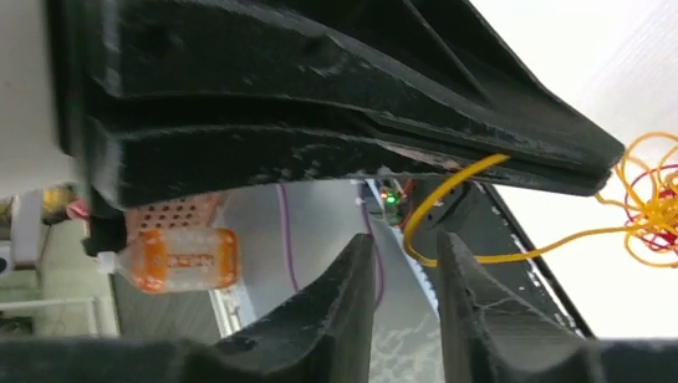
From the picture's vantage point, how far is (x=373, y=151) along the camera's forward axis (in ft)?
0.434

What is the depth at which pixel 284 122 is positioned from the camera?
127mm

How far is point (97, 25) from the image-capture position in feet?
0.339

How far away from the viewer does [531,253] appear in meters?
0.438

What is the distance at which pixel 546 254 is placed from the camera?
0.445 metres

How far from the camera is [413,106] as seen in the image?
0.404 feet

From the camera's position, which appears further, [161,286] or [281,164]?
[161,286]

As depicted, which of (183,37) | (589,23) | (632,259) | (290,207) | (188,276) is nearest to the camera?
(183,37)

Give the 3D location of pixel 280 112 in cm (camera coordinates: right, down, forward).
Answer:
(-1.3, -1.8, 12.8)

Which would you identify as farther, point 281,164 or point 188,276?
point 188,276

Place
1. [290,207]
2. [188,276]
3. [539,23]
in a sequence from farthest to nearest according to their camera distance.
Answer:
[188,276], [290,207], [539,23]

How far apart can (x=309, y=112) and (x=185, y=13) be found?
36mm

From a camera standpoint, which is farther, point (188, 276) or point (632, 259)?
point (188, 276)

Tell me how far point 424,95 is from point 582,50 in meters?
0.368

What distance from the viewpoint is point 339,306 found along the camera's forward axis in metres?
0.101

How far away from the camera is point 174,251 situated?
84.8 centimetres

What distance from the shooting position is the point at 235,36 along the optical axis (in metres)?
0.110

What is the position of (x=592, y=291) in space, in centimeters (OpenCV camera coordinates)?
(20.4, 8.1, 41.0)

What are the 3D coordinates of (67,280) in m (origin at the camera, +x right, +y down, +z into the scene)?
(-1.867, 0.618, 4.021)

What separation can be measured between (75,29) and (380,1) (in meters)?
0.075

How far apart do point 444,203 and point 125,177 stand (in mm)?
445

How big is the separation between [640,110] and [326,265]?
0.363 meters

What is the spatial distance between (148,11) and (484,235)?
441mm
